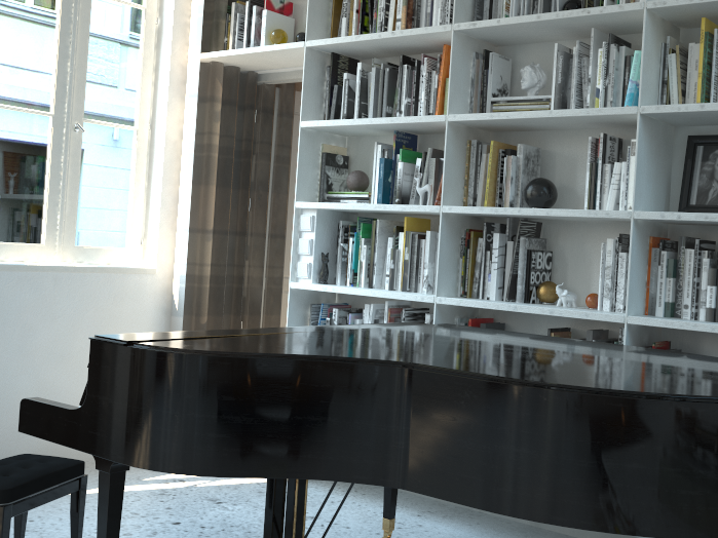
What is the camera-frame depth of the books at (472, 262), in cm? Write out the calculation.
Edges: (475, 229), (463, 296)
Real size across the view ≈ 28.6 cm
Size in pixels = √((475 - 463)² + (296 - 229)²) = 68 px
Focal length ≈ 910 px
Depth = focal length · real size / size in pixels = 910 · 28.6 / 68 = 382.7 cm
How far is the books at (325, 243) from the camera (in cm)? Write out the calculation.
Edges: (327, 212), (314, 284)
Real size across the view ≈ 34.0 cm
Size in pixels = √((327 - 314)² + (284 - 212)²) = 73 px
Depth = focal length · real size / size in pixels = 910 · 34.0 / 73 = 423.8 cm
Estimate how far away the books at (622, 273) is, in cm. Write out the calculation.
Edges: (624, 233), (619, 312)
Real size across the view ≈ 29.5 cm
Size in pixels = √((624 - 619)² + (312 - 233)²) = 79 px
Depth = focal length · real size / size in pixels = 910 · 29.5 / 79 = 339.8 cm
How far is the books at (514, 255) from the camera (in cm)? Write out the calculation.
Edges: (528, 219), (507, 301)
Real size across the view ≈ 34.0 cm
Size in pixels = √((528 - 507)² + (301 - 219)²) = 85 px
Depth = focal length · real size / size in pixels = 910 · 34.0 / 85 = 364.0 cm
